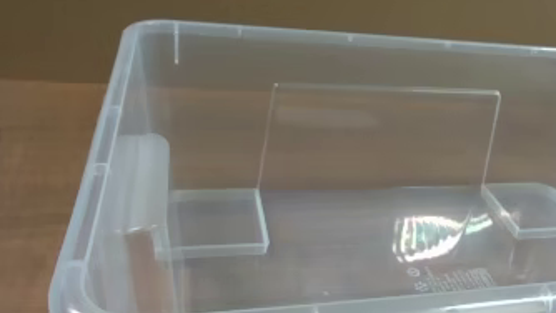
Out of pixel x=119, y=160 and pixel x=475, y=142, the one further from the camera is pixel x=475, y=142.
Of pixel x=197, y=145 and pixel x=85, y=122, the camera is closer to pixel x=197, y=145.
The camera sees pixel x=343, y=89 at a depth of 40.4 cm.
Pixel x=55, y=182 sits 43.8 cm from the camera.
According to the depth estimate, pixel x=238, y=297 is 34.2 cm from the camera.
